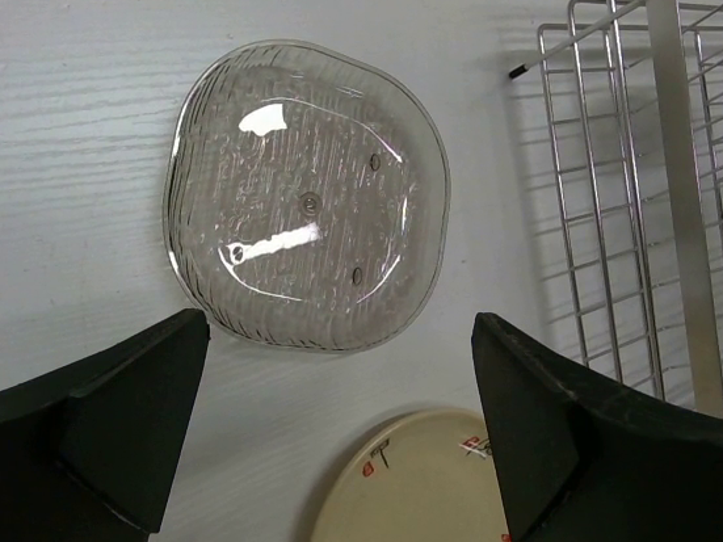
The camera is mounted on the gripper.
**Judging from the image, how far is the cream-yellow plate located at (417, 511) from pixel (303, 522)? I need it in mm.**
roughly 68 millimeters

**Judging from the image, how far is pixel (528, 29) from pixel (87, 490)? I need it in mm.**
roughly 356 millimeters

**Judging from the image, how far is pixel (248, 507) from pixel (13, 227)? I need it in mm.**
roughly 163 millimeters

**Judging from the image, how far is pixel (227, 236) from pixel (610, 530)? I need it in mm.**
roughly 203 millimeters

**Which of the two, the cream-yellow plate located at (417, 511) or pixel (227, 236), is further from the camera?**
the cream-yellow plate located at (417, 511)

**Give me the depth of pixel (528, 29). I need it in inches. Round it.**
roughly 13 inches

